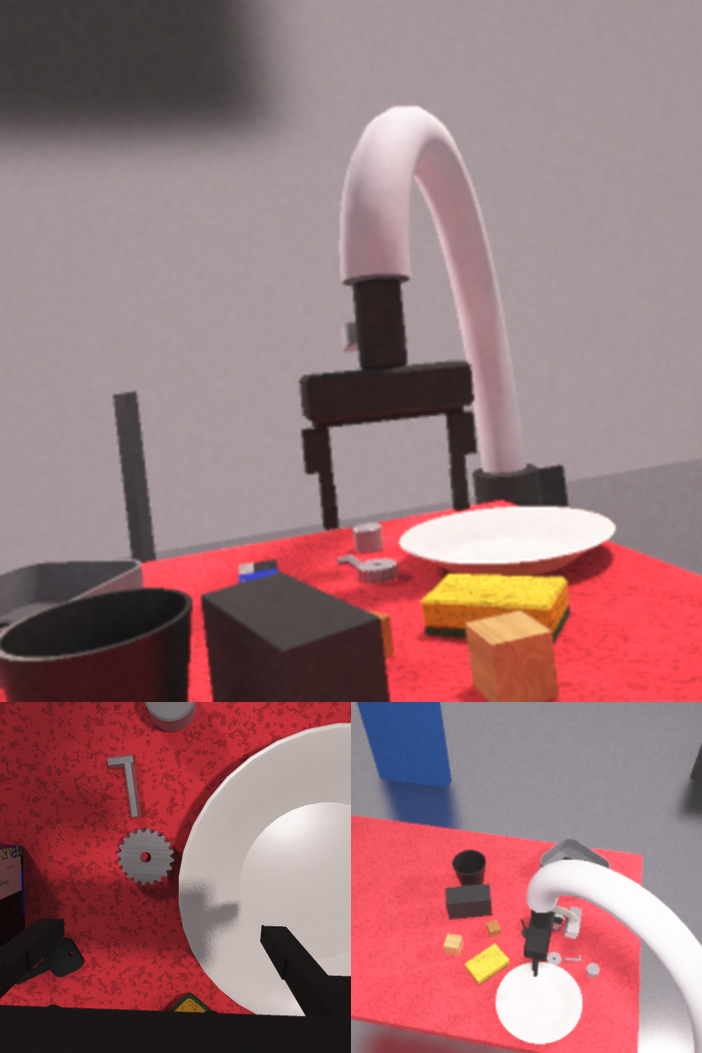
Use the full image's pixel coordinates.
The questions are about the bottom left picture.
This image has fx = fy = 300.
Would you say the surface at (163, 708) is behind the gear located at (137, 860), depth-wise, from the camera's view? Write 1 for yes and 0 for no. 0
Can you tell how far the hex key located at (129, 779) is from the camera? 18.8 cm.
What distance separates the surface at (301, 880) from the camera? 19.8 cm.
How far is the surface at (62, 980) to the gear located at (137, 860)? 11.5 cm.
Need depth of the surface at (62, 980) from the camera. 22.8 cm.
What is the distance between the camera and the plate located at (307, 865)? 19.5 cm.
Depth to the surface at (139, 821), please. 20.0 cm.
